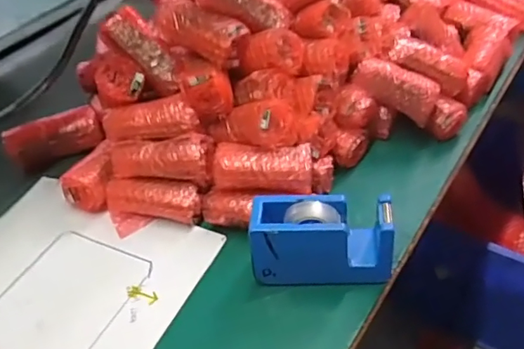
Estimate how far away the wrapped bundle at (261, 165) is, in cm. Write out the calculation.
Edges: (212, 167), (312, 169)
True size ≈ 10.4 cm
Size in pixels = √((312 − 212)² + (169 − 167)²) = 100 px
Focal length ≈ 500 px
Depth = focal length × true size ÷ size in pixels = 500 × 10.4 ÷ 100 = 52.0 cm
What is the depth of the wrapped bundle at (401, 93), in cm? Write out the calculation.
Edges: (357, 65), (433, 110)
True size ≈ 10.3 cm
Size in pixels = √((433 − 357)² + (110 − 65)²) = 88 px
Depth = focal length × true size ÷ size in pixels = 500 × 10.3 ÷ 88 = 58.5 cm
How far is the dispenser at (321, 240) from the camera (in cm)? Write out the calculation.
Edges: (249, 240), (395, 238)
True size ≈ 13.8 cm
Size in pixels = √((395 − 249)² + (240 − 238)²) = 146 px
Depth = focal length × true size ÷ size in pixels = 500 × 13.8 ÷ 146 = 47.3 cm
